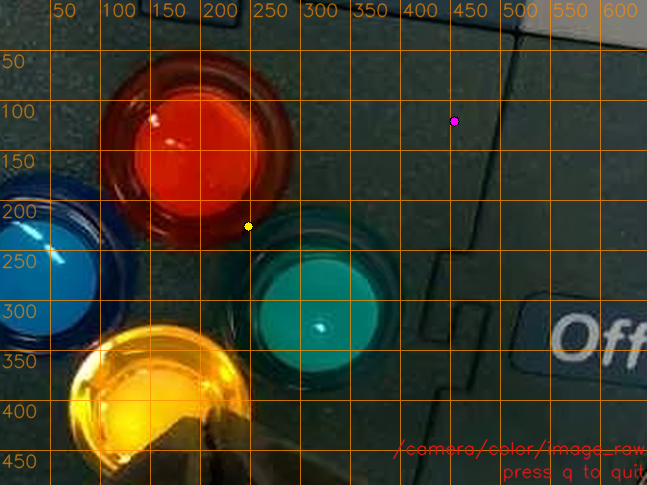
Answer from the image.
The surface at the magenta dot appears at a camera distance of 14.8cm.
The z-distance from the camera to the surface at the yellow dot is 14.3cm.
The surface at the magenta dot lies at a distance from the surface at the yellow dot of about 3.8cm.
